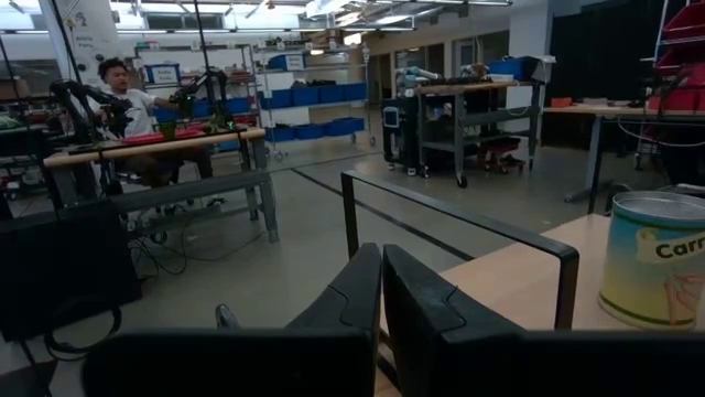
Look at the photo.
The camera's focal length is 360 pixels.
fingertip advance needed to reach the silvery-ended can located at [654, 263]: 14 cm
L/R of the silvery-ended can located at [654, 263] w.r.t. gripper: right
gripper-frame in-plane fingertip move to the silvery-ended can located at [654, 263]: right by 21 cm and down by 8 cm
